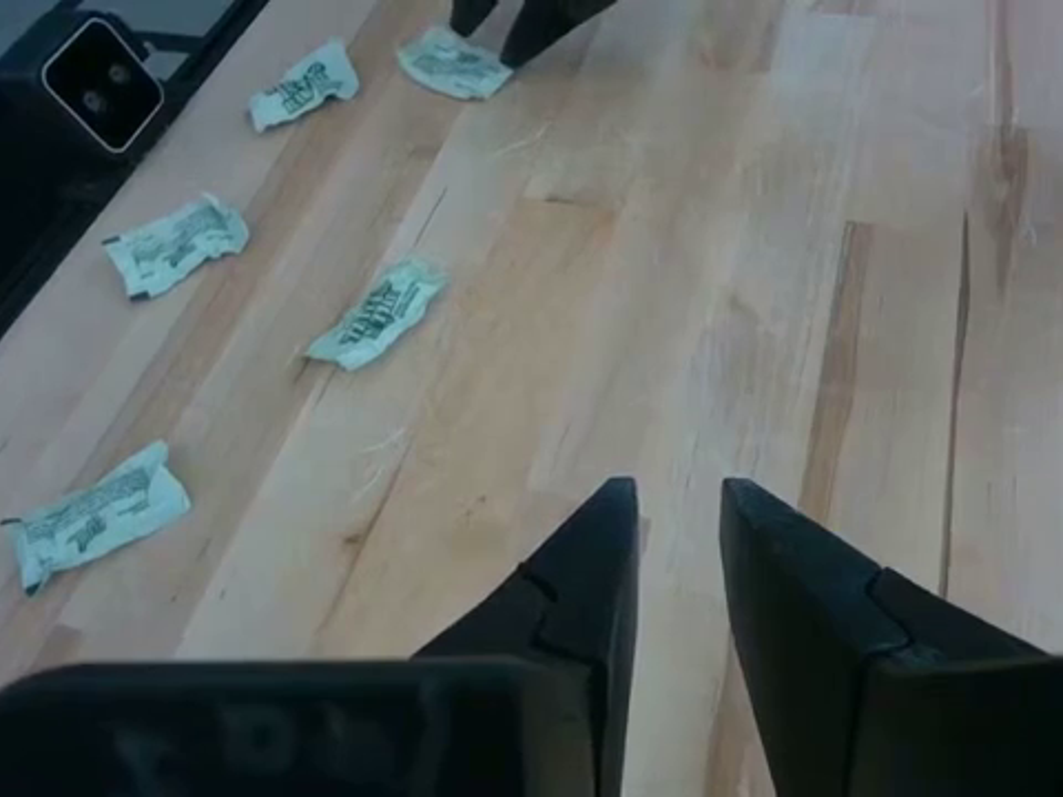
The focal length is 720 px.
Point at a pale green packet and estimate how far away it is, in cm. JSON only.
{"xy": [390, 311], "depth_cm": 27.1}
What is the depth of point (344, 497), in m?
0.240
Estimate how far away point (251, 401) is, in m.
0.262
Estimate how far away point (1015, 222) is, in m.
0.271
